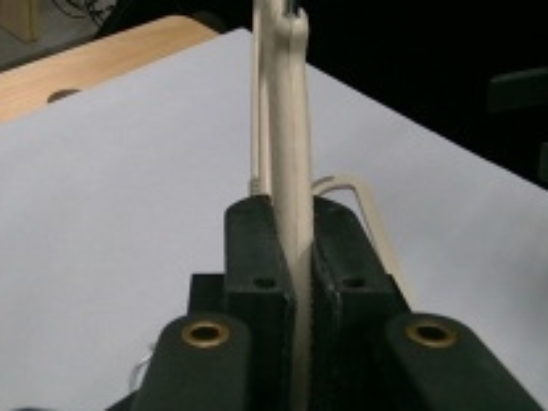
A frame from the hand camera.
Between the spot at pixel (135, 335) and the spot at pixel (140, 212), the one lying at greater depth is the spot at pixel (140, 212).
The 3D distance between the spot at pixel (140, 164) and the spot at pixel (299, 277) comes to forty-one centimetres.
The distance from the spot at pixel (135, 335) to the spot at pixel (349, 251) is thirty centimetres.
